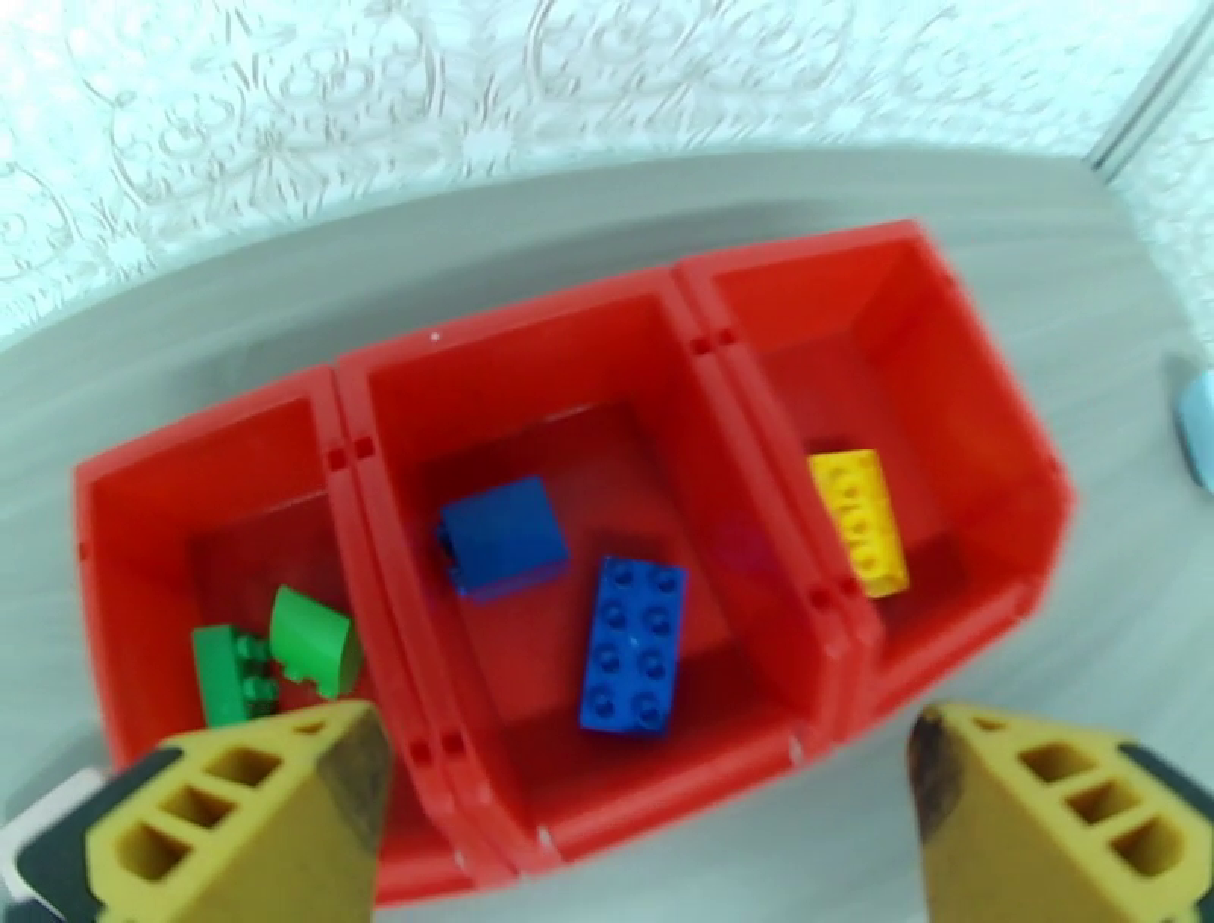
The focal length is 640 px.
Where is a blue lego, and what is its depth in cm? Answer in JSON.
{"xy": [638, 603], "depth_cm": 22.7}
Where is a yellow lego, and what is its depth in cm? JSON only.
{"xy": [849, 478], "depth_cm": 26.4}
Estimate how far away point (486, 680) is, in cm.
22.6
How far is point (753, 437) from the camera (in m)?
0.20
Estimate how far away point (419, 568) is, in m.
0.17
